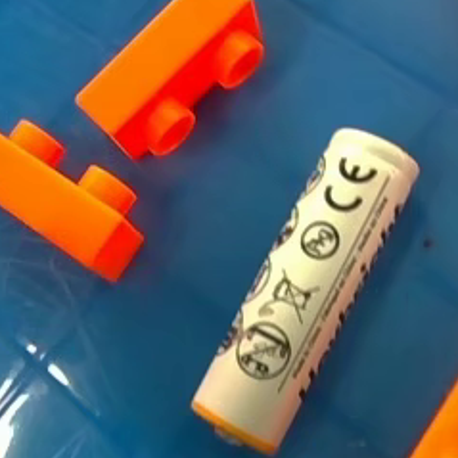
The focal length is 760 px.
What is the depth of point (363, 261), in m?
0.115
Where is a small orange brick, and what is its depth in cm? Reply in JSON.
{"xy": [171, 87], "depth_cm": 12.6}
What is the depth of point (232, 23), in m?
0.125
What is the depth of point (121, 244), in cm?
12.6
